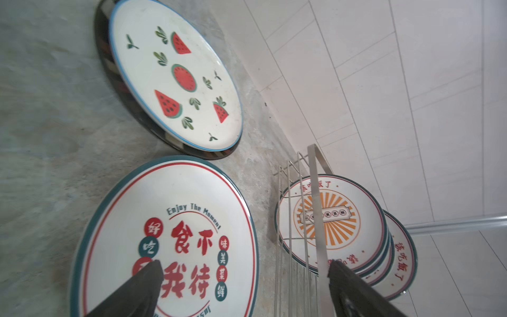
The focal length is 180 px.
Q: The plate at column 173, row 215, left or right of the fingertips, and how much?
A: Left by 3 inches.
Q: What is the depth gap between the gripper fingertips and the plate at column 173, row 215, along the approach direction only?
A: 3 inches.
